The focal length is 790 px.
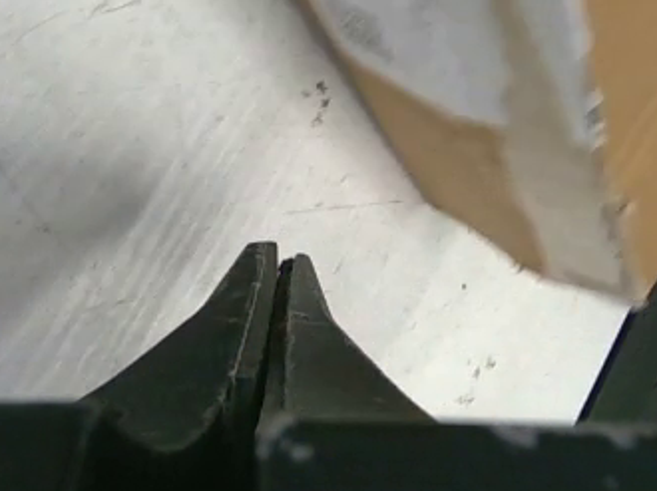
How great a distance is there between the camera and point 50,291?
158 millimetres

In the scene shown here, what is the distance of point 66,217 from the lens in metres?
0.156

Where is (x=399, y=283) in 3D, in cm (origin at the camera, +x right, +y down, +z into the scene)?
(2.2, 1.1, 24.8)

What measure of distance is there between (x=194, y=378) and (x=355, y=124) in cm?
13.4

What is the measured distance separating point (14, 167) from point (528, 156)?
0.342ft

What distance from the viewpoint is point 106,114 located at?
0.508ft

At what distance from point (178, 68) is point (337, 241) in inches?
2.97

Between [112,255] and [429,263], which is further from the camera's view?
[429,263]

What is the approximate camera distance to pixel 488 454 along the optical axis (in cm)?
3.3

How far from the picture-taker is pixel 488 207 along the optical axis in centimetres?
20.9

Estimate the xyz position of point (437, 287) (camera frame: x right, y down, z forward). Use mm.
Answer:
(36, 14, 266)

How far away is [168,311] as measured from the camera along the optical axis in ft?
0.600

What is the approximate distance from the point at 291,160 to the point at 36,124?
0.228ft

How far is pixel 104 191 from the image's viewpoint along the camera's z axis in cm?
16.0

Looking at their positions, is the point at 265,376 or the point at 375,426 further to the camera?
the point at 265,376

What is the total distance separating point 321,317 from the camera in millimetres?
108

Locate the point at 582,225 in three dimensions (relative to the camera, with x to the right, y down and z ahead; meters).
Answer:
(0.058, -0.005, 0.182)

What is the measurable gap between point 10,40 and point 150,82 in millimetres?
31

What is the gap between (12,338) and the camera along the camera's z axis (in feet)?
0.510

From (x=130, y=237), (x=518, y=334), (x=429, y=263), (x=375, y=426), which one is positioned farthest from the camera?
(x=518, y=334)

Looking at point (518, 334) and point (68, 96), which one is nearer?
point (68, 96)

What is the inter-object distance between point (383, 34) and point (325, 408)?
0.102m

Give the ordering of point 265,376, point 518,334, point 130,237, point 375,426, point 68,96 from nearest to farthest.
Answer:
point 375,426 → point 265,376 → point 68,96 → point 130,237 → point 518,334
